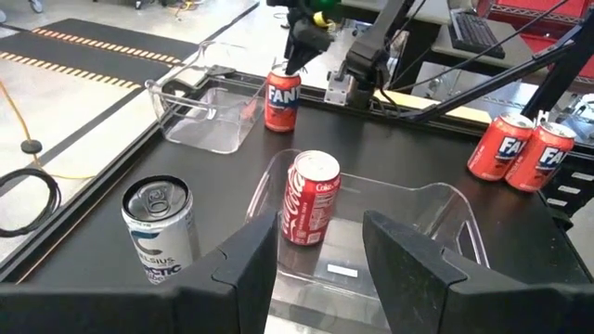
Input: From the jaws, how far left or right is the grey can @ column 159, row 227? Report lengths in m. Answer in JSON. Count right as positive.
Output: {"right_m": -0.125}
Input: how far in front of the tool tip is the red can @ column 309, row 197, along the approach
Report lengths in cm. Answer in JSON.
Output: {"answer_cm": 22.4}
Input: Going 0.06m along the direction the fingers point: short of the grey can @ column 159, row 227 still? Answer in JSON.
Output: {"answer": true}
